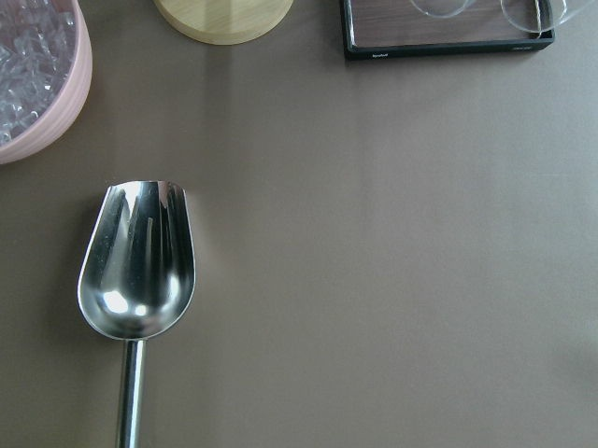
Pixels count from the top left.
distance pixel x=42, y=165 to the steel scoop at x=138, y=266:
14 centimeters
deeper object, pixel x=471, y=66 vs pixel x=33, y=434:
pixel x=471, y=66
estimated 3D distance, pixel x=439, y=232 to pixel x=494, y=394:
16 centimeters
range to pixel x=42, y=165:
41 centimeters
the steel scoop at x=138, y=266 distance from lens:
39 centimeters
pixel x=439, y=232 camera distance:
43 centimeters
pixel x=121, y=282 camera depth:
38 centimeters
